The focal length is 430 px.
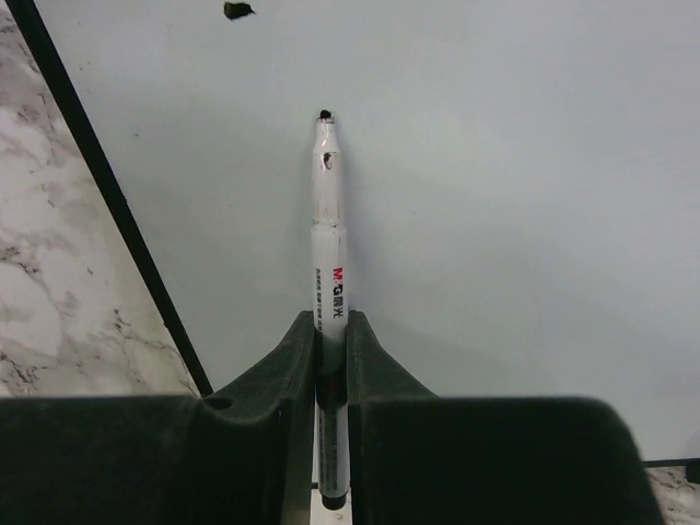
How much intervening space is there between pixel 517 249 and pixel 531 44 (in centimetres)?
7.0

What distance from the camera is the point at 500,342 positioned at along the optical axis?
0.18 meters

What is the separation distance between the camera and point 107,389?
0.29m

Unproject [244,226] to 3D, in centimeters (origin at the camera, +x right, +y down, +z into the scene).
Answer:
(-3.9, -1.4, 15.6)

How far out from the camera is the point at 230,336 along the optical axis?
184 millimetres

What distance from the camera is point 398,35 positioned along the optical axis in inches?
4.83

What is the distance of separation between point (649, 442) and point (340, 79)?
0.773 ft

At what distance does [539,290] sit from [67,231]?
29.8 centimetres

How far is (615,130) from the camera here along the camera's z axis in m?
0.14

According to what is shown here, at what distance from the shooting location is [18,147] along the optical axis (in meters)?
0.29

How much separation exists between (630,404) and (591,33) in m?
0.17

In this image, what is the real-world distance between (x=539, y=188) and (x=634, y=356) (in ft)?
0.33

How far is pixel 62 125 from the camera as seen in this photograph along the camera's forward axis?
29.0 centimetres

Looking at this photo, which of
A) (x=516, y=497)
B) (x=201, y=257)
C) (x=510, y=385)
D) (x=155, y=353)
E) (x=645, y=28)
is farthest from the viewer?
(x=155, y=353)

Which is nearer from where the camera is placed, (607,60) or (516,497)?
(516,497)

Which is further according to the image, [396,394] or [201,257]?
[201,257]

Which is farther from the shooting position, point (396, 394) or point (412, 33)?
point (412, 33)

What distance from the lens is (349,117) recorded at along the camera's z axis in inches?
5.31

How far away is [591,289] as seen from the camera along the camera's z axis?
0.17 m

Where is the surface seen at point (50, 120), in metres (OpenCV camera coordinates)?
(-0.207, -0.099, 0.291)

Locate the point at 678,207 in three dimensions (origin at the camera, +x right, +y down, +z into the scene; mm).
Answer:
(115, -20, 150)

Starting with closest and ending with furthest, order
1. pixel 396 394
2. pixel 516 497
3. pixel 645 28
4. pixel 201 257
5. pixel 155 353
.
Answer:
1. pixel 516 497
2. pixel 396 394
3. pixel 645 28
4. pixel 201 257
5. pixel 155 353

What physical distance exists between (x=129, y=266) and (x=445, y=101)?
0.799ft
